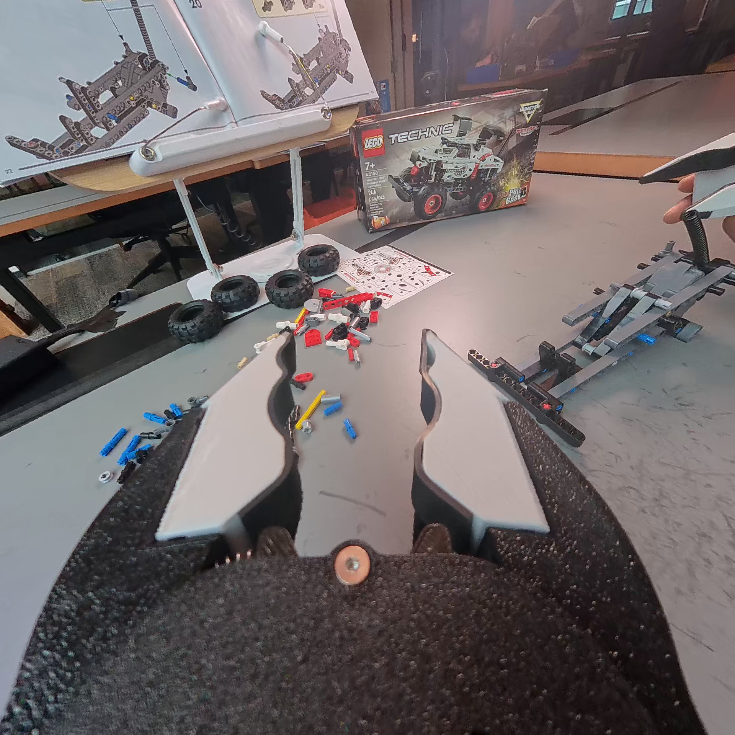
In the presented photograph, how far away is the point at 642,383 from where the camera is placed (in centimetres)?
22.7

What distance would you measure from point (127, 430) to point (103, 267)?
124.13 inches

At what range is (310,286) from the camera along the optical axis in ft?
1.19

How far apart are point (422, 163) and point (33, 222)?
4.773ft

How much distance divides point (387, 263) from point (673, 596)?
1.269ft

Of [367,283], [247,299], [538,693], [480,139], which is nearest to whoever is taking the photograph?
[538,693]

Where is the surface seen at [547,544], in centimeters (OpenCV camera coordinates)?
(3.4, 3.4, 5.9)

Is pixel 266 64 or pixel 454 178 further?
pixel 454 178

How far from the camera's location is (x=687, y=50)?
273.9 centimetres

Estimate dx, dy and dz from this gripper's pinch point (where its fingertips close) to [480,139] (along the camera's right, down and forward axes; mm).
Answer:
(160, -308, 283)

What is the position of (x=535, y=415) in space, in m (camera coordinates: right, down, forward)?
(0.117, 0.033, 0.214)

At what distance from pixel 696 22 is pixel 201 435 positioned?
192.74 inches

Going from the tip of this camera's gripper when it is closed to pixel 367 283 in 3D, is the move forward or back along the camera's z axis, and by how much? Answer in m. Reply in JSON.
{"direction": "forward", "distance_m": 0.236}

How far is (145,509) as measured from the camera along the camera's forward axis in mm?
64

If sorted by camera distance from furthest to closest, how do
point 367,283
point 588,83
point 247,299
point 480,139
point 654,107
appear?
1. point 588,83
2. point 654,107
3. point 480,139
4. point 367,283
5. point 247,299

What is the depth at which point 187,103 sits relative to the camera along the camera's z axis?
0.931 ft

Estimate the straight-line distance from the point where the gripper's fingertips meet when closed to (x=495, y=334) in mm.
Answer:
181

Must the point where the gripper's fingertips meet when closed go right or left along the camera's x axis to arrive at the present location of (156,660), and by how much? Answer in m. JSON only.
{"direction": "left", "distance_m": 0.028}

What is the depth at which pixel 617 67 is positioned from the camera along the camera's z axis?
10.115 feet

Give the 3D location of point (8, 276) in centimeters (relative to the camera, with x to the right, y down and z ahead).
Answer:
(-156.2, -39.7, 134.2)

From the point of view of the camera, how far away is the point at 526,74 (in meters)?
2.50

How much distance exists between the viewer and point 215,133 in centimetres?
28.5

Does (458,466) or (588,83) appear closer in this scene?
(458,466)

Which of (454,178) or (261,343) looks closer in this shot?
(261,343)

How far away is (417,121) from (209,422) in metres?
0.49

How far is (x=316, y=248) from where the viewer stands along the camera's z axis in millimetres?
420

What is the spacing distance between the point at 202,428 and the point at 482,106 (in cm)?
53.0
